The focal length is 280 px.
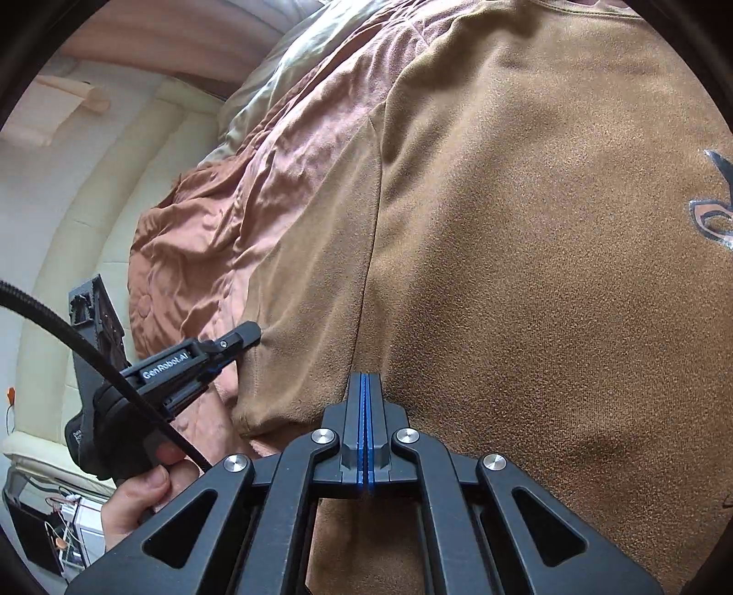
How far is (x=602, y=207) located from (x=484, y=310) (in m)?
0.059

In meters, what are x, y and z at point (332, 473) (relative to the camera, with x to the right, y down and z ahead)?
(-0.009, 0.047, 0.073)

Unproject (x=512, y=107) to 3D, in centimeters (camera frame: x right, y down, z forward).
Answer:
(6.5, -8.8, 9.2)

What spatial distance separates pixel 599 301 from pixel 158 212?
0.747m

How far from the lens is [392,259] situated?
0.130 m

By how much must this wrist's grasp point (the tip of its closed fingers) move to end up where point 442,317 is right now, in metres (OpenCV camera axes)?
(0.030, -0.033, -0.020)

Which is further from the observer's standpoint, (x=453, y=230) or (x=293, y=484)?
(x=453, y=230)

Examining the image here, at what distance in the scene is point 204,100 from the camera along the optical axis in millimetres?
934

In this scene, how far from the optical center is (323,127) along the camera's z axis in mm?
224

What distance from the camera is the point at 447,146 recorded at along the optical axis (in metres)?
0.119

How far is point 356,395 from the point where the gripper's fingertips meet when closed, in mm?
19

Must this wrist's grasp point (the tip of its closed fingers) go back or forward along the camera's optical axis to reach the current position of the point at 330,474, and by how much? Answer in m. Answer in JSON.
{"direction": "back", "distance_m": 0.056}

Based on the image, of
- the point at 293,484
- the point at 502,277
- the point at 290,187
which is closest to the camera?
the point at 293,484

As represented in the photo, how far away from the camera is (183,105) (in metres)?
0.897

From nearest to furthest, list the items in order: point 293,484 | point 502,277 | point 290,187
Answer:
point 293,484, point 502,277, point 290,187

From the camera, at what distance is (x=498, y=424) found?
8.9 cm

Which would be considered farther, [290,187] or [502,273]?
[290,187]

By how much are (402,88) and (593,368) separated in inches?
6.86

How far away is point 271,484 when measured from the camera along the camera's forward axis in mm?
62

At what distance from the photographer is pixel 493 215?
10.0cm

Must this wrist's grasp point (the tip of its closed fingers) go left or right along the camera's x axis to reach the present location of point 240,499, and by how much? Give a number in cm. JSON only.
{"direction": "left", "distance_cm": 3.2}

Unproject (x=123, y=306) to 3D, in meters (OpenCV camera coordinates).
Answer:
(-0.706, -0.004, 0.644)

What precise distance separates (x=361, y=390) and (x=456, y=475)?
5.7cm

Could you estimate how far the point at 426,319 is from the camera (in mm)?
113

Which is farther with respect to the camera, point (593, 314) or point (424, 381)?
point (424, 381)

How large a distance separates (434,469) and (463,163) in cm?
11.5

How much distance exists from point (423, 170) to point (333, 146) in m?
0.109
